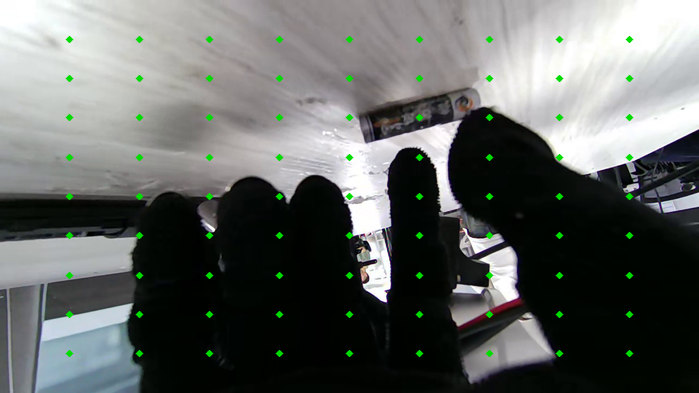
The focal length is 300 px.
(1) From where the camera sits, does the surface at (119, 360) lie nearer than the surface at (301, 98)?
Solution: No
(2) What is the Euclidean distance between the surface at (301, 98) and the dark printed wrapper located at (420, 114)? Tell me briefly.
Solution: Estimated: 1.6 inches.
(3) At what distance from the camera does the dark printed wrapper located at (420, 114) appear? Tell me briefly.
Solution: Close to 4.0 inches.
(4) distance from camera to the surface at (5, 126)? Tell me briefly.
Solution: The depth is 2.7 inches.
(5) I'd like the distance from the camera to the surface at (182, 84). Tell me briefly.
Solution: 2.8 inches, roughly.
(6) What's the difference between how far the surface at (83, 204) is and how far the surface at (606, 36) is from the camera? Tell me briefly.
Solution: By about 1.3 inches.
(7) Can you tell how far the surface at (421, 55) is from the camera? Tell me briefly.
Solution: 3.2 inches, roughly.
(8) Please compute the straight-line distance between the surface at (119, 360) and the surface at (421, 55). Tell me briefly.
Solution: Close to 24.0 inches.
